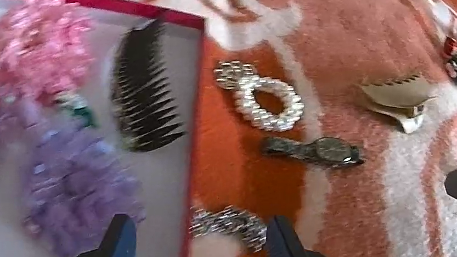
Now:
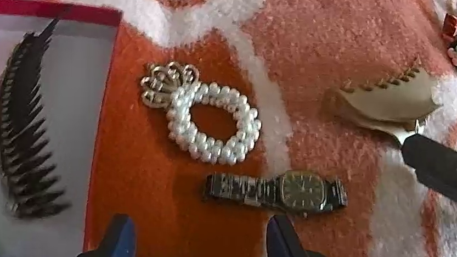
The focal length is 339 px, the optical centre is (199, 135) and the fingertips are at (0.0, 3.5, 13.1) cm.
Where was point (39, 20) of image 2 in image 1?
[142, 18]
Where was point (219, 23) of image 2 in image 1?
[267, 36]
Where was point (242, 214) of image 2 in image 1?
[290, 164]
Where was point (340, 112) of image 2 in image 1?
[358, 101]
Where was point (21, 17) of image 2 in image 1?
[128, 14]
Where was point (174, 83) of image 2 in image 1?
[238, 75]
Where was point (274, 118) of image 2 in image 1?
[310, 103]
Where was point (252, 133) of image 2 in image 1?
[297, 110]
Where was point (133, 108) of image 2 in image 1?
[209, 88]
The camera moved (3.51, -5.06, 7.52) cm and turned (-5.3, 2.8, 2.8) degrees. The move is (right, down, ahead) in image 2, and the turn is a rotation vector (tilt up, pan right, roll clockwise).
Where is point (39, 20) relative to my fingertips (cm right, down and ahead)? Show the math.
Same point in image 1: (142, 18)
Lens distortion: too large to triangulate
Depth by eye ≈ 19.9 cm
Right of the camera ≈ -10.7 cm
Down from the camera ≈ -7.7 cm
Offset = (right, down, depth) − fingertips = (-10.7, -7.7, 19.9) − (0.0, 3.5, 13.1) = (-10.7, -11.2, 6.8) cm
Would closing now pinch that exact spot? no
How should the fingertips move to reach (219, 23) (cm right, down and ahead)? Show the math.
Same point in image 1: (267, 36)
Lens distortion: too large to triangulate
Depth by eye ≈ 27.1 cm
Right of the camera ≈ 1.6 cm
Down from the camera ≈ -9.3 cm
Offset = (right, down, depth) − fingertips = (1.6, -9.3, 27.1) − (0.0, 3.5, 13.1) = (1.6, -12.8, 14.0) cm
Would closing now pinch that exact spot? no
